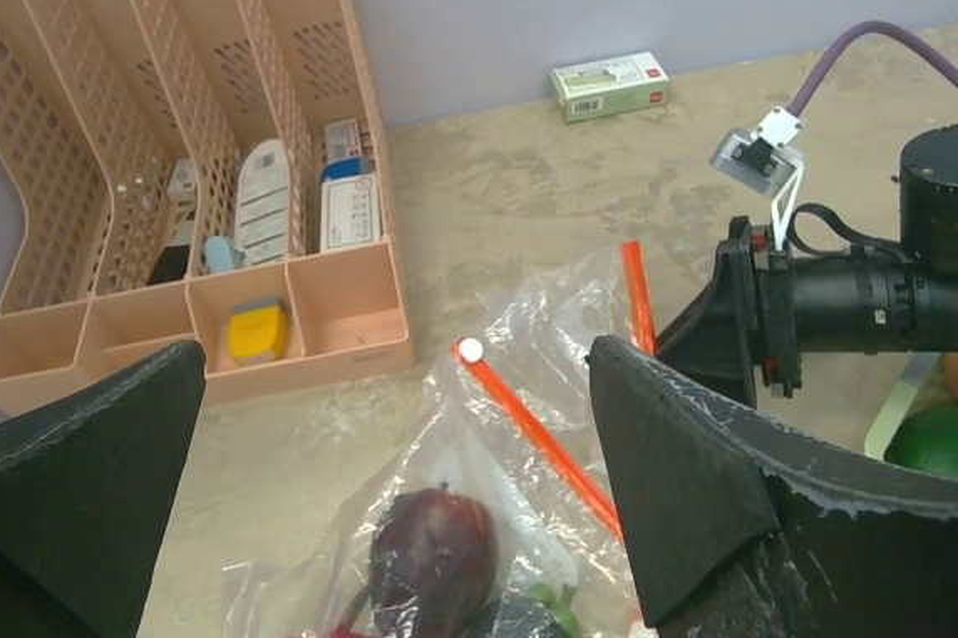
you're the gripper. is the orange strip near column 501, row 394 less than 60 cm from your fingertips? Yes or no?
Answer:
Yes
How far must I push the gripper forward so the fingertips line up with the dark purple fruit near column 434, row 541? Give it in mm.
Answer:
39 mm
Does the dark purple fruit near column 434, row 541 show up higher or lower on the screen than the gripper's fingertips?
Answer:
Lower
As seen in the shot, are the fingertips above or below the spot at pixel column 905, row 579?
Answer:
Above
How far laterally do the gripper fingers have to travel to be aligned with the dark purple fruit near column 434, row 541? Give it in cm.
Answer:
Right 1.1 cm
